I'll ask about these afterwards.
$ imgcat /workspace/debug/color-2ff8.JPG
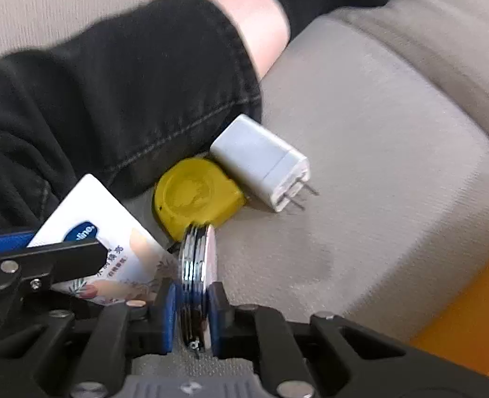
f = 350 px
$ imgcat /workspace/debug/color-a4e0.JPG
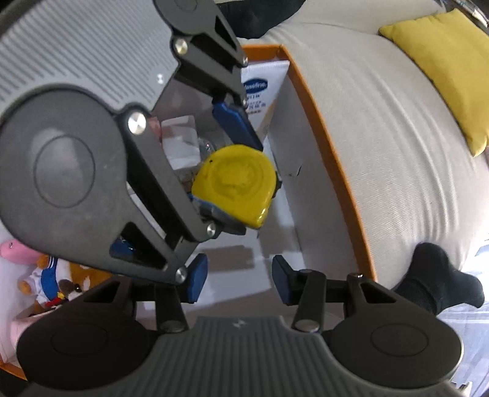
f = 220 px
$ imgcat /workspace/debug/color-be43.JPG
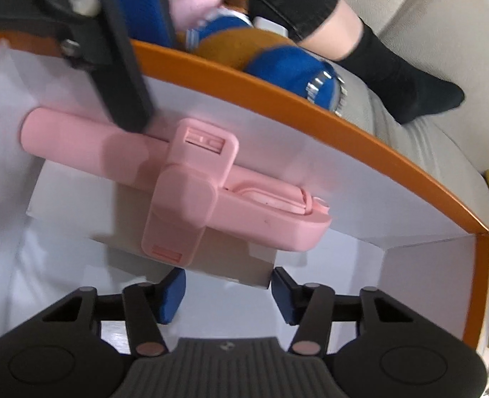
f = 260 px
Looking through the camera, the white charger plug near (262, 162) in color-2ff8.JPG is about 0.25m away.
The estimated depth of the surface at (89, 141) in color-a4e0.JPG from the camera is 0.07m.
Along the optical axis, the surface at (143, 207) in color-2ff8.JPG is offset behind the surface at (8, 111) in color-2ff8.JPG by 0.10m.
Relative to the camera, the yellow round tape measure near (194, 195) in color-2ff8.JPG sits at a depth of 0.25m.
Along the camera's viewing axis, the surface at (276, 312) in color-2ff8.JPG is 0.10m out.
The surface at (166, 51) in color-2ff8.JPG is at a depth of 0.24m.
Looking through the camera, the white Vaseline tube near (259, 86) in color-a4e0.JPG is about 0.20m away.
